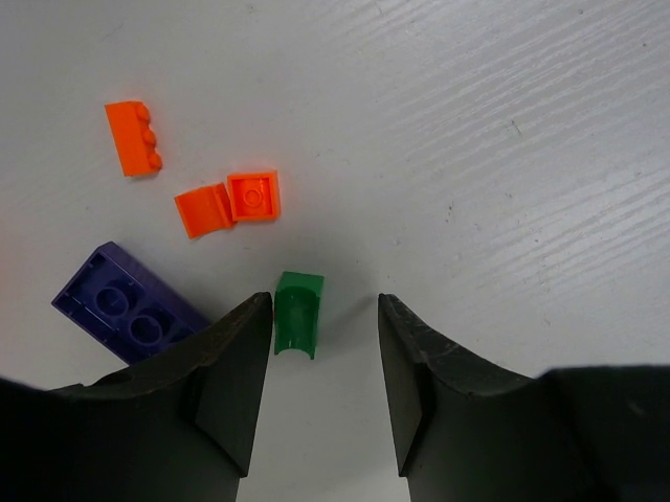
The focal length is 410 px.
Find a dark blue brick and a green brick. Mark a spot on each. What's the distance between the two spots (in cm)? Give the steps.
Dark blue brick: at (124, 313), depth ≈ 15.0 cm
Green brick: at (298, 313), depth ≈ 15.1 cm
Gap across the image ≈ 6.5 cm
Depth gap = 15.1 - 15.0 = 0.1 cm
Distance = √(gap across the image² + depth gap²) = √(6.5² + 0.1²) = 6.5 cm
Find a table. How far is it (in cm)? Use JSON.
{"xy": [504, 157], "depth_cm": 14.0}
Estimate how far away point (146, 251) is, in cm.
15.5
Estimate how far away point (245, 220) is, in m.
0.143
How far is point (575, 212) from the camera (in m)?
0.146
